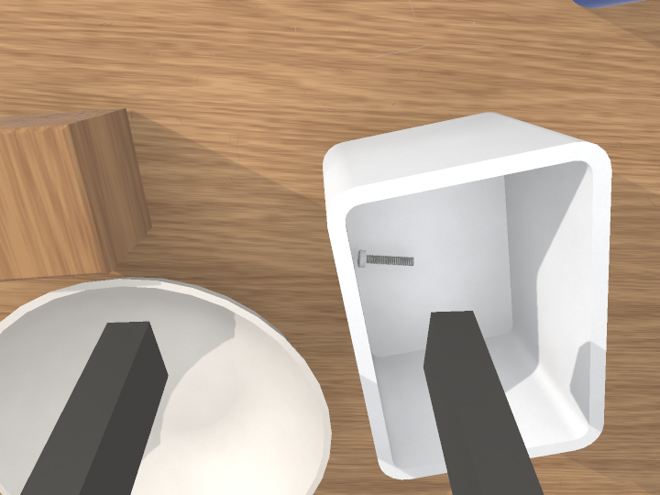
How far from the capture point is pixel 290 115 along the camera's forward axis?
0.605 ft

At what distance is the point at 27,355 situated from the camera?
0.20m

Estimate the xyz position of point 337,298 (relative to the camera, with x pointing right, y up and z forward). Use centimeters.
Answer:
(0.4, -2.3, 21.6)

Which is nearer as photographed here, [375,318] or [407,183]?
[407,183]

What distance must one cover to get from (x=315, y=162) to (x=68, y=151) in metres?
0.09

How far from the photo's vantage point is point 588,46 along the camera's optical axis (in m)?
0.18

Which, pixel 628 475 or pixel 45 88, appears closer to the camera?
pixel 45 88

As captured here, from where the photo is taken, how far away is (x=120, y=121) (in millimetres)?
174

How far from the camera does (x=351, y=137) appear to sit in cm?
18.9

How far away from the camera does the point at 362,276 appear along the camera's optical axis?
20.9cm

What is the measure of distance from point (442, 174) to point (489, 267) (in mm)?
98

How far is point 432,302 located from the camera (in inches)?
8.47

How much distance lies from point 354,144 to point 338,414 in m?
0.14

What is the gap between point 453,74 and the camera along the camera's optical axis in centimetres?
18.1

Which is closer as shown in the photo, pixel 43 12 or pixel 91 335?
pixel 43 12

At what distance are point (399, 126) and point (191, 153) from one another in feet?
0.28

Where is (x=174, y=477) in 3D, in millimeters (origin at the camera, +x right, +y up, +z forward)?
(-79, -117, 238)
